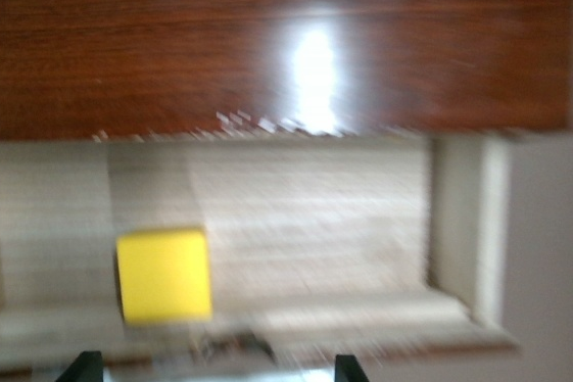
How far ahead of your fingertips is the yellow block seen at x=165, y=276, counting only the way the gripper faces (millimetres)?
82mm
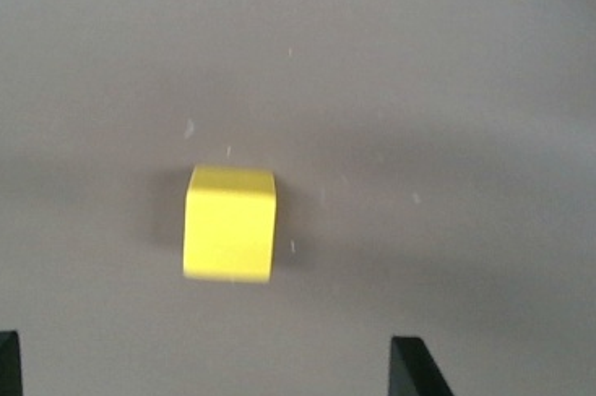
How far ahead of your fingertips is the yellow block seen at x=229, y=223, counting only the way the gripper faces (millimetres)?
185mm
